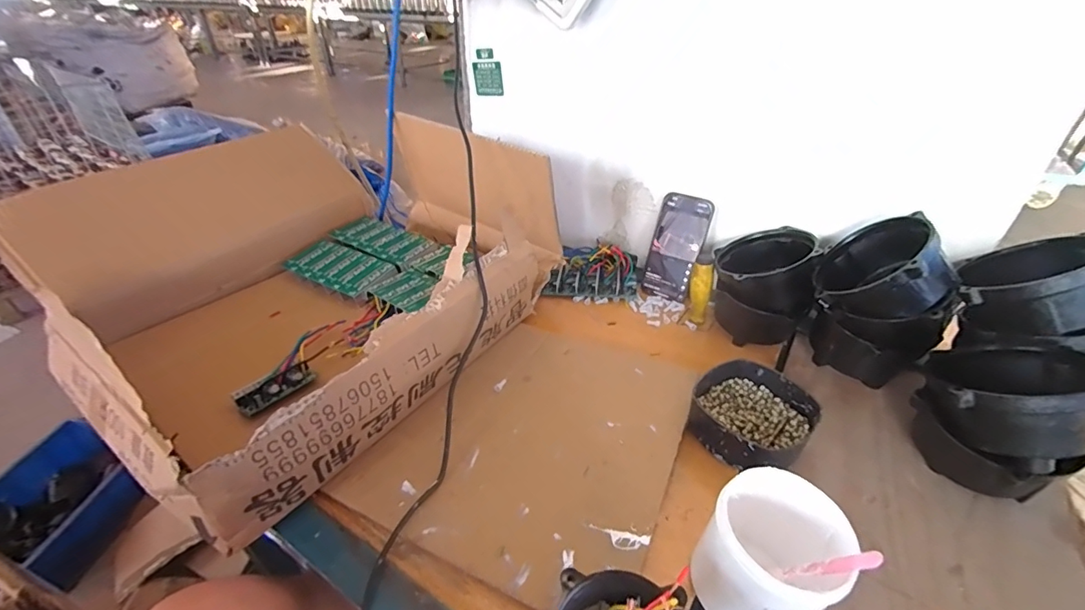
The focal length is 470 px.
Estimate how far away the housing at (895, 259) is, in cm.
55.5
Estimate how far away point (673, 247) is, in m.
0.738
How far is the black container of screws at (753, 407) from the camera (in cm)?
53.1
